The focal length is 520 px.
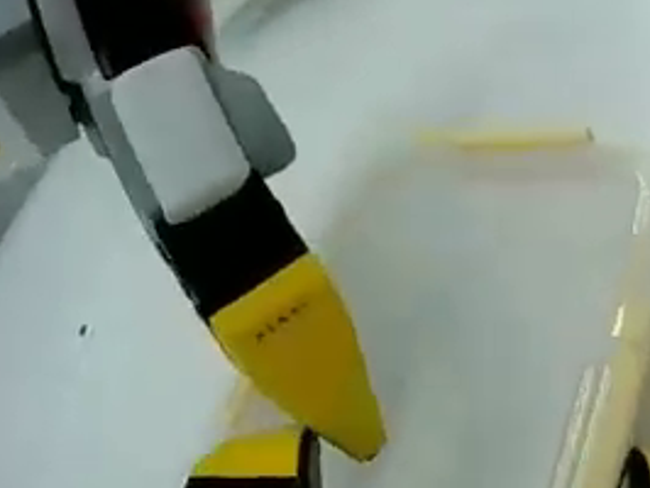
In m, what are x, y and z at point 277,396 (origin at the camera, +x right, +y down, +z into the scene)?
(-0.011, 0.032, 0.107)

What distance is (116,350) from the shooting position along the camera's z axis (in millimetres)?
366

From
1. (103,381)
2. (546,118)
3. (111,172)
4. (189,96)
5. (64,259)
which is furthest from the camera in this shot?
(111,172)

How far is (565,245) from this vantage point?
0.664 ft

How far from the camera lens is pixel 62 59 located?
107mm

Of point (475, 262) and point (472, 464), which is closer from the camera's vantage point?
point (472, 464)

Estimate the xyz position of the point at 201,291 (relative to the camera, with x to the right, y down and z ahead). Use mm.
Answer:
(-26, 10, 105)

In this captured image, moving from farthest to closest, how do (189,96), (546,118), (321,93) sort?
1. (321,93)
2. (546,118)
3. (189,96)

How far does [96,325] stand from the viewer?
40.6 cm

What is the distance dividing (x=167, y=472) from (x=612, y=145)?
0.956 feet

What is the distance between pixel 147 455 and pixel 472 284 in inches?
8.43

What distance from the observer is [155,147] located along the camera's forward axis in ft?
0.314

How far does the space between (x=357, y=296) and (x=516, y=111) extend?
13.4 cm

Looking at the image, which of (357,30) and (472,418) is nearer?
(472,418)

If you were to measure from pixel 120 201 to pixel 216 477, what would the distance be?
19.61 inches

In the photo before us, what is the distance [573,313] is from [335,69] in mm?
308

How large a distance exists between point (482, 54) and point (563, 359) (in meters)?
0.224

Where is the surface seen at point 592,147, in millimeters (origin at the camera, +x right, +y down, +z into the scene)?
(127, -46, 222)

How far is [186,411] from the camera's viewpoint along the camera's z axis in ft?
0.924

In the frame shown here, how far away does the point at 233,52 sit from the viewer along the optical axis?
62.7cm

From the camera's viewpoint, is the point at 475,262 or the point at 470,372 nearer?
the point at 470,372

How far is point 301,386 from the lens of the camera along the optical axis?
10.7cm

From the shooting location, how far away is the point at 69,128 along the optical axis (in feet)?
0.508
